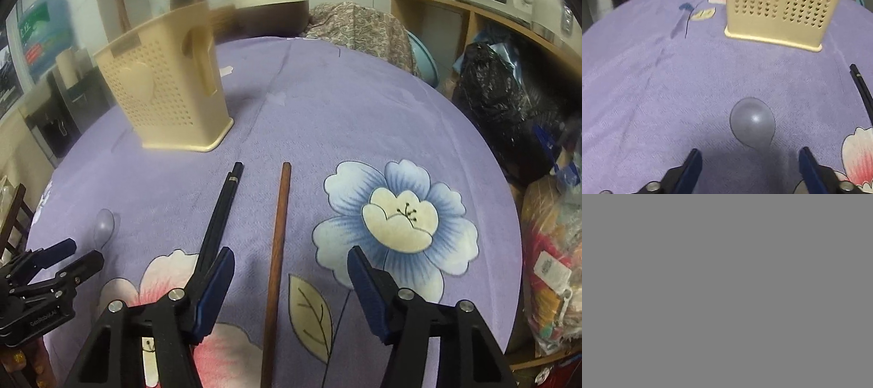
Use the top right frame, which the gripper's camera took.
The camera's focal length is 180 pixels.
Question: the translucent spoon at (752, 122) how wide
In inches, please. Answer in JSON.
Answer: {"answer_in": 1.6}

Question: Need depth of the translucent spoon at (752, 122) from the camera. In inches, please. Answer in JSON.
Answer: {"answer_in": 5.9}

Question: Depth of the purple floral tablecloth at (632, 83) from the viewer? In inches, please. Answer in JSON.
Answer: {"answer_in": 6.5}

